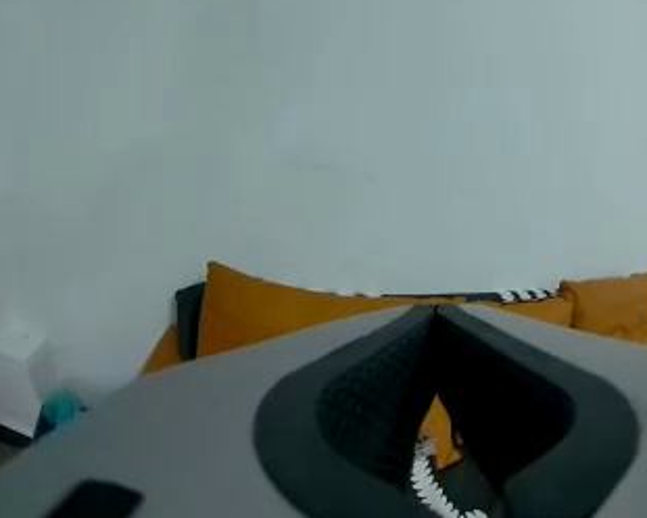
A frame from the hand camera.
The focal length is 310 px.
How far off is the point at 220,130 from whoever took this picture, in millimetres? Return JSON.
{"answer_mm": 605}

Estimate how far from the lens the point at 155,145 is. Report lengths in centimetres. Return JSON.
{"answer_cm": 60.8}

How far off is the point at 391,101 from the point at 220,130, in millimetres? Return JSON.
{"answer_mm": 354}

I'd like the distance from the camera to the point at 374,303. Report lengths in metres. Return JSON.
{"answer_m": 0.639}

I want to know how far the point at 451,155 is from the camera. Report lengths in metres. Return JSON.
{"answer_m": 0.651}

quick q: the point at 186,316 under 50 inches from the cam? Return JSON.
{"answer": true}

